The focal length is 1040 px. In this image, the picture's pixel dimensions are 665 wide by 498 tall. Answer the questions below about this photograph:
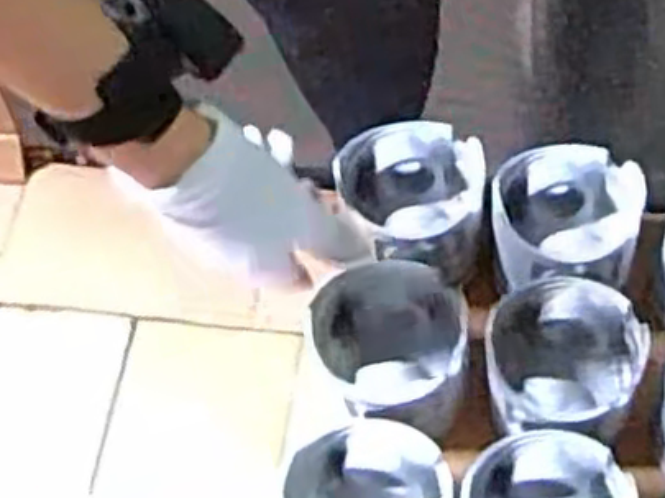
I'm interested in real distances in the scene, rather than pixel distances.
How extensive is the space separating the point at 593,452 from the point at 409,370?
4.67 inches

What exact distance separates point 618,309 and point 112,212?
0.362m

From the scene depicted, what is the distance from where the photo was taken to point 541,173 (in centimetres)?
66.0

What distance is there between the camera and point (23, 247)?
0.761m

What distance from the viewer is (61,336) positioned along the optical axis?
70.5 centimetres

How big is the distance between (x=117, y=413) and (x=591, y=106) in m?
0.396

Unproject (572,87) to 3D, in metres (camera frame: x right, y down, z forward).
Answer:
(0.179, -0.120, 0.773)

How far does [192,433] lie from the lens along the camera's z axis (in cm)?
67.6

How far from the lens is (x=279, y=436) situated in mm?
669

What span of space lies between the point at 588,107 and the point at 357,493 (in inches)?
13.65

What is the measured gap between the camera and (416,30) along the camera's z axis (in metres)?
0.780

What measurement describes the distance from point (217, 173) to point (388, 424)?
168 mm

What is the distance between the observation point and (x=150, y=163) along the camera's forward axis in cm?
52.0

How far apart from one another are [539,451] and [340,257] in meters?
0.155

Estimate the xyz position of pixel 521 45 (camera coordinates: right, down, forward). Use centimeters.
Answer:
(14.3, -15.3, 79.1)

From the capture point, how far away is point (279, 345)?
2.282 ft

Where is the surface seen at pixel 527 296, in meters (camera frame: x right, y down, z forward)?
(0.114, 0.027, 0.601)

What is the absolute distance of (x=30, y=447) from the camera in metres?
0.664
